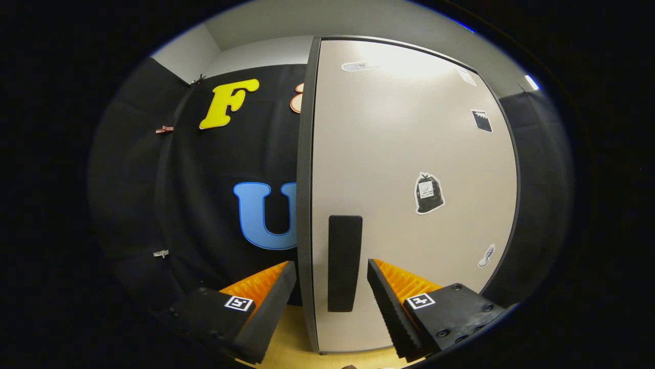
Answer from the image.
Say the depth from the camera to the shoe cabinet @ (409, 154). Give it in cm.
17.9
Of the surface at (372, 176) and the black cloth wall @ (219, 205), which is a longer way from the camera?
black cloth wall @ (219, 205)
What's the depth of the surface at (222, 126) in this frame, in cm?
54.0
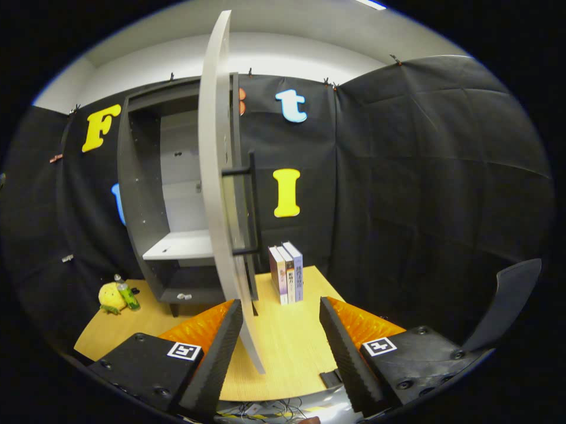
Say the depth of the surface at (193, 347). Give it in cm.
5.7
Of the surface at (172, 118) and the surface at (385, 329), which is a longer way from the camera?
surface at (172, 118)
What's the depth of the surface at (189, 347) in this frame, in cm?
5.7
